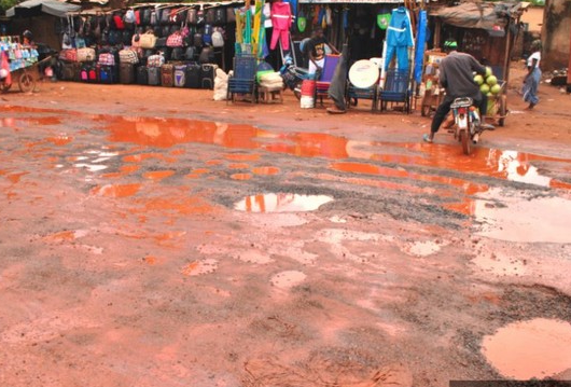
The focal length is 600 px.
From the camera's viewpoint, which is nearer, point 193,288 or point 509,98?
point 193,288

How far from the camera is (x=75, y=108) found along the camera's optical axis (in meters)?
13.2

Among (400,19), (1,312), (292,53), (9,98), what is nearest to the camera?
(1,312)

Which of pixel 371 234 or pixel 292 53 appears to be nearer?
pixel 371 234

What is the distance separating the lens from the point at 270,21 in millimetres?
16810

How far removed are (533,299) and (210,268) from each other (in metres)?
2.16

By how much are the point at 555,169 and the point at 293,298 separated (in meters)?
5.20

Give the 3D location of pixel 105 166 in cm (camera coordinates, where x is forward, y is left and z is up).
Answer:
(734, 224, 33)

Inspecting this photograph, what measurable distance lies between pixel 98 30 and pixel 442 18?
11.1 metres

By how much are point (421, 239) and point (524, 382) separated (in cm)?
202

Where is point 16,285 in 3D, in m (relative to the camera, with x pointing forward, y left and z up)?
(3.93, 1.79, -0.61)

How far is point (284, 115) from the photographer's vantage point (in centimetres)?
1235

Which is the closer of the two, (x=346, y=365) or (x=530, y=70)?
(x=346, y=365)

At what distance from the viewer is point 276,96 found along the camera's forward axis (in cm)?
1536

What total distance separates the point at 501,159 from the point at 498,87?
6.76 ft

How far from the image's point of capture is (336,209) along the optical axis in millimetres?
5666

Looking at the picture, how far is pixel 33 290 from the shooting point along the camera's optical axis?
3849 millimetres

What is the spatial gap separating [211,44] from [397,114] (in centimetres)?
760

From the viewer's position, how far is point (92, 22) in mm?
19712

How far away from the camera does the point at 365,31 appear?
1905 centimetres

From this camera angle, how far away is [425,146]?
9145mm

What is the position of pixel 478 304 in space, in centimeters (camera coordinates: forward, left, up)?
(376, -121, -69)

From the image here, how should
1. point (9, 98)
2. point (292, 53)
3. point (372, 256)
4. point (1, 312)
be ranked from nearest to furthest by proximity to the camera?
1. point (1, 312)
2. point (372, 256)
3. point (9, 98)
4. point (292, 53)
